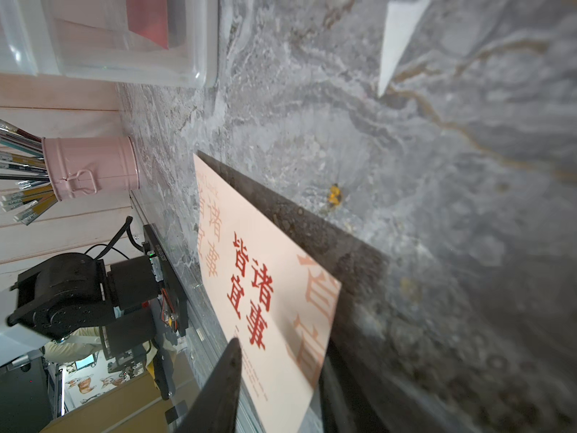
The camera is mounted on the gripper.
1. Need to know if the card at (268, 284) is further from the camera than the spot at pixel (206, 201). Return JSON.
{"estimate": false}
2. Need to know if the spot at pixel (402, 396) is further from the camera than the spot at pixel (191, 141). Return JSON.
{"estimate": false}
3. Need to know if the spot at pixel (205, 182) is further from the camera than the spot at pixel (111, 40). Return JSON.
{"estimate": true}
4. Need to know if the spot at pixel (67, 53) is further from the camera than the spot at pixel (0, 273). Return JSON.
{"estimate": false}
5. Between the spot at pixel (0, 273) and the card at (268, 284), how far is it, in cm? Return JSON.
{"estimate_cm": 71.5}
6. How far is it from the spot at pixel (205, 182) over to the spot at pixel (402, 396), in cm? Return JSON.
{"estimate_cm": 14.2}
